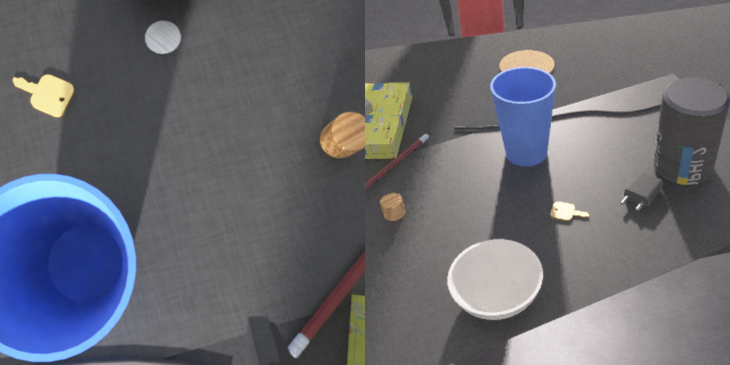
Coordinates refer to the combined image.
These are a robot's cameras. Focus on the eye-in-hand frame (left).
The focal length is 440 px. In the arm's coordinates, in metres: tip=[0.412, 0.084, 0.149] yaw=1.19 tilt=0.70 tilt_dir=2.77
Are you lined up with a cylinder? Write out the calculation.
Cylinder: pixel (346, 135)
Spot straight below the gripper: (142, 291)
Gap right in the picture: about 0.127 m
Gap up in the picture: about 0.095 m
Picture right, in the arm's axes = (cos(yaw), sin(yaw)) = (cos(1.19), sin(1.19)) = (0.372, 0.928)
Picture up, in the arm's axes = (-sin(yaw), cos(yaw)) = (-0.928, 0.372)
Move = gap right * picture right + gap up * picture up = 0.127 * (0.372, 0.928) + 0.095 * (-0.928, 0.372) = (-0.041, 0.153) m
Target = tip + move = (0.412, 0.084) + (-0.041, 0.153) = (0.371, 0.237) m
Length of the move = sqrt((-0.041)^2 + 0.153^2) = 0.158 m
Lined up (within 0.02 m)? 0.158 >= 0.02, so no
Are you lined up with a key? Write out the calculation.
Key: pixel (48, 94)
Spot straight below the gripper: (142, 291)
Gap right in the picture: about -0.063 m
Gap up in the picture: about 0.133 m
Picture right, in the arm's axes = (cos(yaw), sin(yaw)) = (cos(1.19), sin(1.19)) = (0.372, 0.928)
Picture up, in the arm's axes = (-sin(yaw), cos(yaw)) = (-0.928, 0.372)
Move = gap right * picture right + gap up * picture up = -0.063 * (0.372, 0.928) + 0.133 * (-0.928, 0.372) = (-0.147, -0.009) m
Target = tip + move = (0.412, 0.084) + (-0.147, -0.009) = (0.265, 0.075) m
Length of the move = sqrt((-0.147)^2 + (-0.009)^2) = 0.147 m
Lined up (within 0.02 m)? 0.147 >= 0.02, so no
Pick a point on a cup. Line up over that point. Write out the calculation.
Cup: pixel (45, 267)
Spot straight below the gripper: (142, 291)
Gap right in the picture: about -0.060 m
Gap up in the picture: about 0.016 m
Picture right, in the arm's axes = (cos(yaw), sin(yaw)) = (cos(1.19), sin(1.19)) = (0.372, 0.928)
Picture up, in the arm's axes = (-sin(yaw), cos(yaw)) = (-0.928, 0.372)
Move = gap right * picture right + gap up * picture up = -0.060 * (0.372, 0.928) + 0.016 * (-0.928, 0.372) = (-0.037, -0.050) m
Target = tip + move = (0.412, 0.084) + (-0.037, -0.050) = (0.375, 0.034) m
Length of the move = sqrt((-0.037)^2 + (-0.050)^2) = 0.062 m
Already lined up (within 0.02 m)? 0.062 >= 0.02, so no
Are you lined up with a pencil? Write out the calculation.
Pencil: pixel (337, 296)
Spot straight below the gripper: (142, 291)
Gap right in the picture: about 0.119 m
Gap up in the picture: about -0.002 m
Picture right, in the arm's axes = (cos(yaw), sin(yaw)) = (cos(1.19), sin(1.19)) = (0.372, 0.928)
Picture up, in the arm's axes = (-sin(yaw), cos(yaw)) = (-0.928, 0.372)
Move = gap right * picture right + gap up * picture up = 0.119 * (0.372, 0.928) + (-0.002) * (-0.928, 0.372) = (0.046, 0.110) m
Target = tip + move = (0.412, 0.084) + (0.046, 0.110) = (0.458, 0.194) m
Length of the move = sqrt(0.046^2 + 0.110^2) = 0.119 m
Lined up (within 0.02 m)? 0.119 >= 0.02, so no
